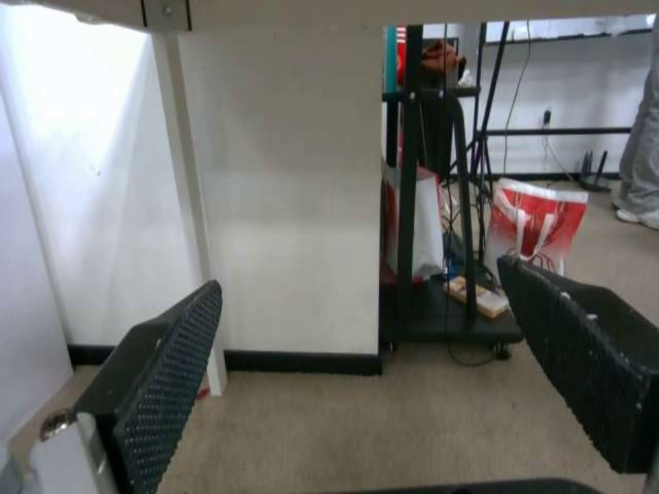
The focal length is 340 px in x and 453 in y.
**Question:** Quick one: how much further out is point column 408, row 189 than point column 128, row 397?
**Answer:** 85.3cm

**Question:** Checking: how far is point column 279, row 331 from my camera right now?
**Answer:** 92.6cm

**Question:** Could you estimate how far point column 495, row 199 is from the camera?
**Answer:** 127.2cm

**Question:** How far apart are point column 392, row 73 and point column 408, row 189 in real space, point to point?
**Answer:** 23.4cm

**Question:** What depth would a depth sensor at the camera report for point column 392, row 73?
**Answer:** 88.9cm

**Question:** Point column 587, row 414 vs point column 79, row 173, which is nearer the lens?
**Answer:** point column 587, row 414

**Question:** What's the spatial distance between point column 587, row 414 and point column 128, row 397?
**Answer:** 10.4cm

